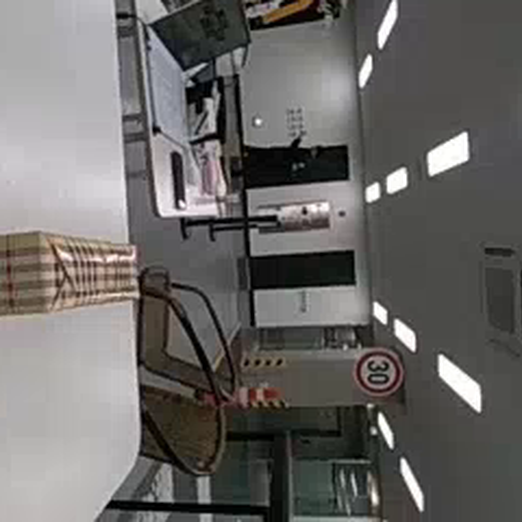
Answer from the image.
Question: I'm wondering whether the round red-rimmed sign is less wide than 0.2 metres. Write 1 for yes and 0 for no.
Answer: 0

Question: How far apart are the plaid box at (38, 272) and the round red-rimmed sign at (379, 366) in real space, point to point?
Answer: 4.90 metres

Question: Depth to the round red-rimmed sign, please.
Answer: 4.59 metres

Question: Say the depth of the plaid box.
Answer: 0.17 metres

